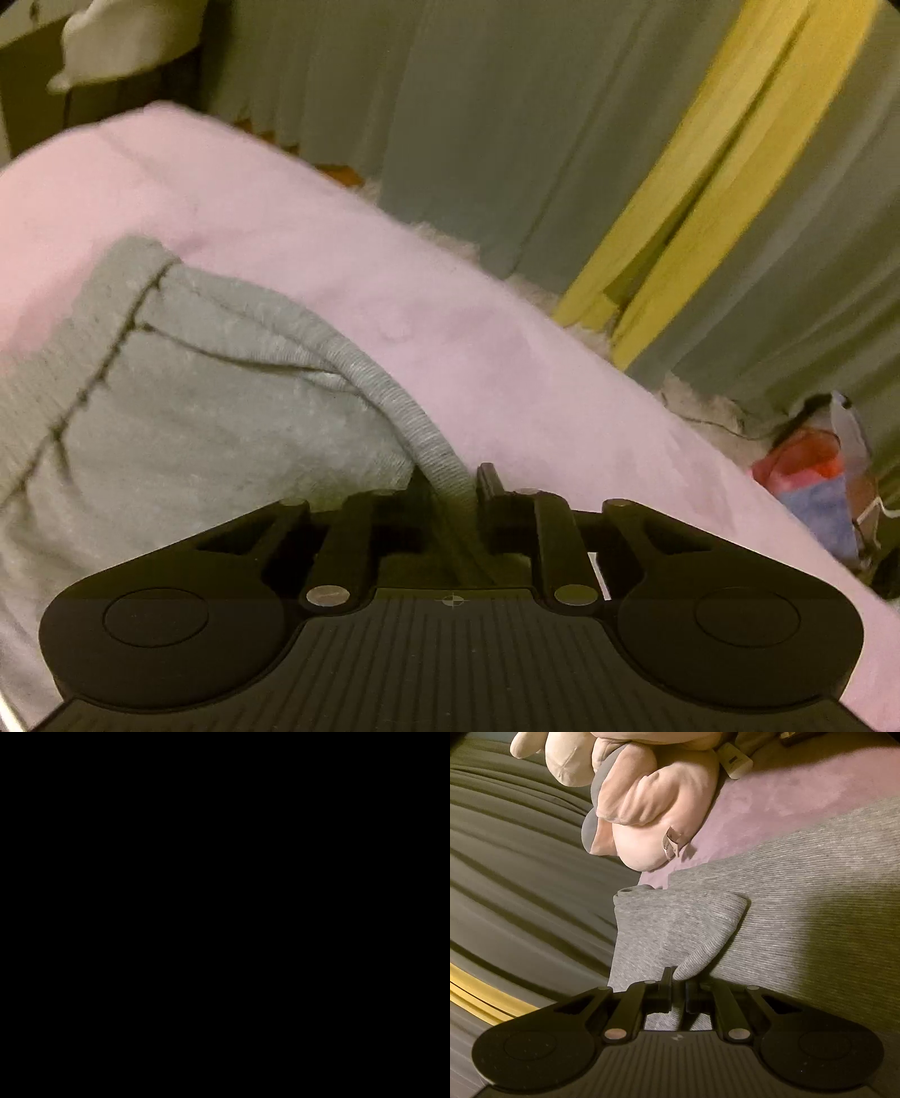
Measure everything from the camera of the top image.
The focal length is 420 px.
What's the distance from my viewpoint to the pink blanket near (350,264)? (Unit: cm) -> About 25cm.
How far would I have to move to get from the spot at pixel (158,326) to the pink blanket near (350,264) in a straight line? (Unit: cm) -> About 12cm.
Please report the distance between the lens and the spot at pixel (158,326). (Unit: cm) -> About 15cm.
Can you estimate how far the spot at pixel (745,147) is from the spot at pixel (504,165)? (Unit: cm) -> About 55cm.
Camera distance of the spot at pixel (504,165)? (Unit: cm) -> About 88cm.
